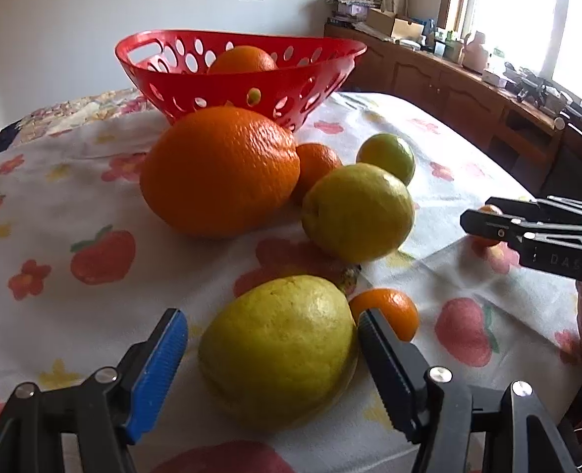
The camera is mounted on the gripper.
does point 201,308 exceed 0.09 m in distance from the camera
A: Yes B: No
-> A: Yes
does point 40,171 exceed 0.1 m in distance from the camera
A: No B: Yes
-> B: Yes
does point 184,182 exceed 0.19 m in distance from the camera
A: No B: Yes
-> A: No
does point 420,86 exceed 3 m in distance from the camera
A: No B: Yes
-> A: No
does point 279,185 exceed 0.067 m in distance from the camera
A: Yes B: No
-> A: Yes
